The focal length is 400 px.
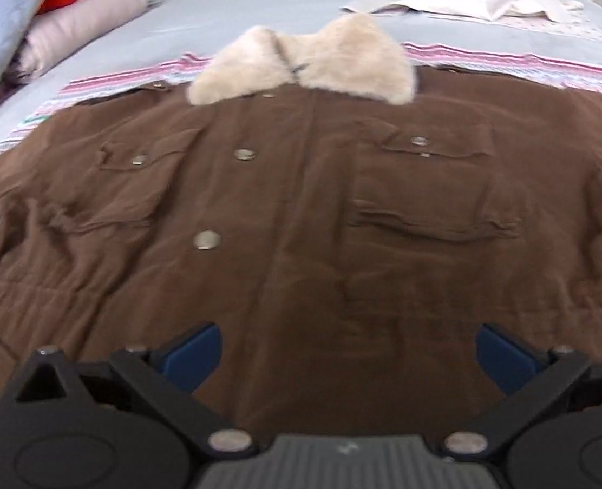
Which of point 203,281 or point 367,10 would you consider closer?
point 203,281

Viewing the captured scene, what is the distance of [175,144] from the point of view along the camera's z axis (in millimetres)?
357

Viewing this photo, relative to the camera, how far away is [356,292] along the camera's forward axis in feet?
0.707

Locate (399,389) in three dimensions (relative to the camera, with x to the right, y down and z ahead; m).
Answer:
(0.044, 0.067, 0.173)

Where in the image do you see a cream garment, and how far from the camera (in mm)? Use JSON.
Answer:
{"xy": [478, 0], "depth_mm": 610}

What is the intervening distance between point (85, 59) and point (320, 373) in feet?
3.184

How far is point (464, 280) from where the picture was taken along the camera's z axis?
0.210 metres

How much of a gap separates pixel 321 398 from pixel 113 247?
18.8 centimetres

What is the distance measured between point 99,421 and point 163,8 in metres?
1.410

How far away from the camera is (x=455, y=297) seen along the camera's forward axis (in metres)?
0.203

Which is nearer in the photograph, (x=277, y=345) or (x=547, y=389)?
(x=547, y=389)

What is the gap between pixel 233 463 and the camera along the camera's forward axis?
5.4 centimetres

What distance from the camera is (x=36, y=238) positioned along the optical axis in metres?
0.284

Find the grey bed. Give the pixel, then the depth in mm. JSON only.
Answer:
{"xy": [255, 6], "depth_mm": 868}

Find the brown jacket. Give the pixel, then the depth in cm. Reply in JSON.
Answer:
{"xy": [309, 228], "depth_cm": 25.7}

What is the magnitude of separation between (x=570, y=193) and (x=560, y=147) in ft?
0.192

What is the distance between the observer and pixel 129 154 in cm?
36.7

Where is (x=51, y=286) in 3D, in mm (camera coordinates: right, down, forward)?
(-182, 31, 249)

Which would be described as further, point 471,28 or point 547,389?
point 471,28

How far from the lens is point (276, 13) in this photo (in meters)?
0.777
